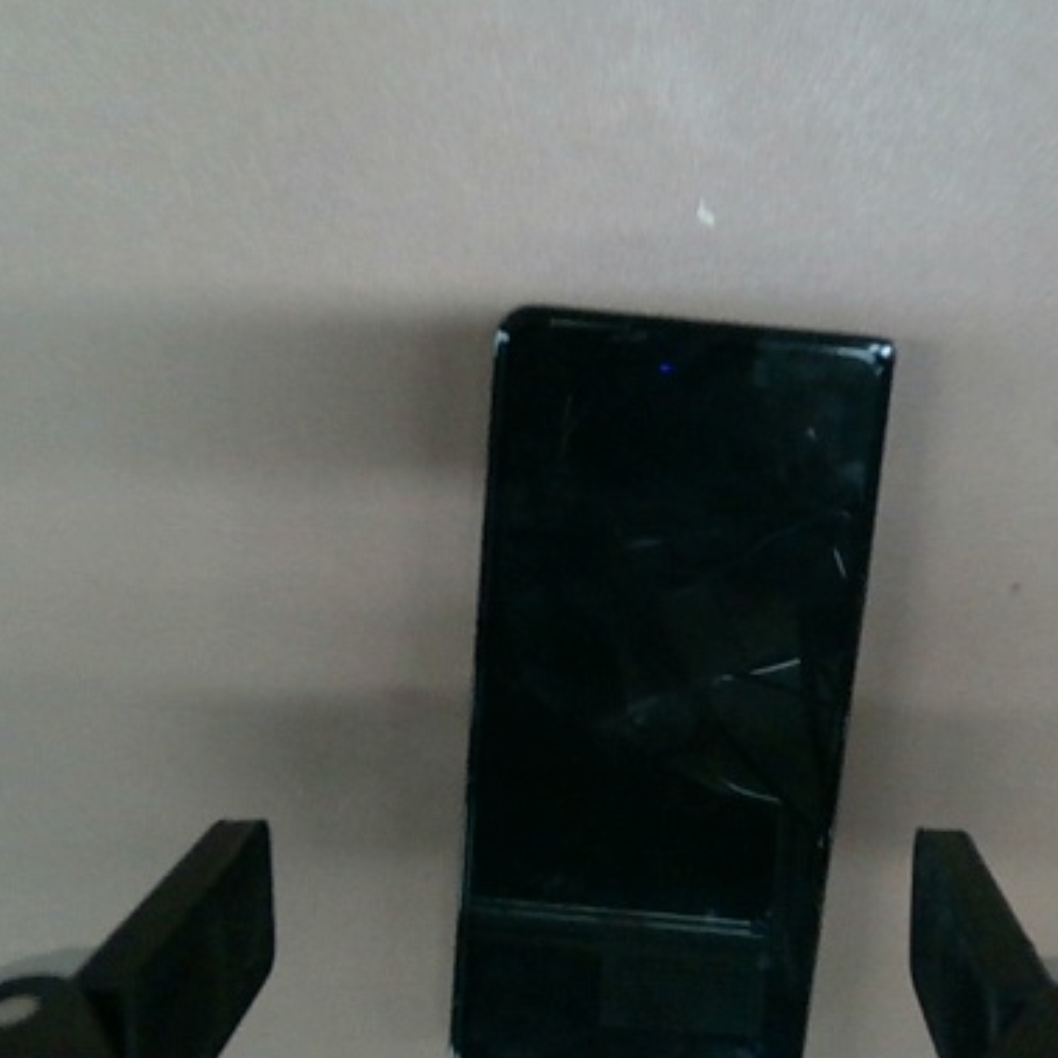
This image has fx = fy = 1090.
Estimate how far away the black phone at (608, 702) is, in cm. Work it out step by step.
Real span ≈ 6.9 cm
Opposite edges: (475, 690), (843, 724)
Span in pixels = √((843 − 475)² + (724 − 690)²) = 370 px
Depth = focal length × real span ÷ span in pixels = 1090 × 6.9 ÷ 370 = 20.3 cm
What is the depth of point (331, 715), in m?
0.214
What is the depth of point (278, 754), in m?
0.215
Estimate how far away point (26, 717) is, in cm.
21.3
